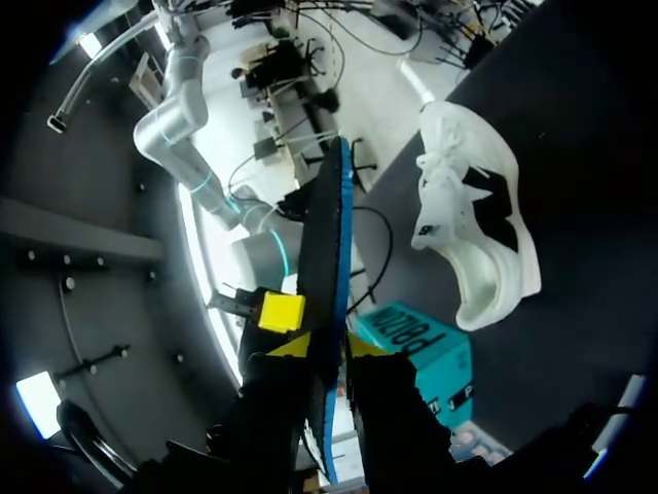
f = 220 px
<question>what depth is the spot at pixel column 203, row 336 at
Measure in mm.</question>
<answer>about 2908 millimetres</answer>
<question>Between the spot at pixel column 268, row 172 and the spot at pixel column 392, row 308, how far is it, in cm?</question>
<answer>about 320.7 centimetres</answer>
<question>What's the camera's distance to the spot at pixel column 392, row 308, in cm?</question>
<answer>about 68.3 centimetres</answer>
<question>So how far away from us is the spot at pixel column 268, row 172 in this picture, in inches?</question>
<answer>about 128.4 inches</answer>
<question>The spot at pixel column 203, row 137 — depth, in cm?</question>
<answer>about 314.1 centimetres</answer>
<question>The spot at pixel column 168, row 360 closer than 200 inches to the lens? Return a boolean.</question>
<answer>true</answer>
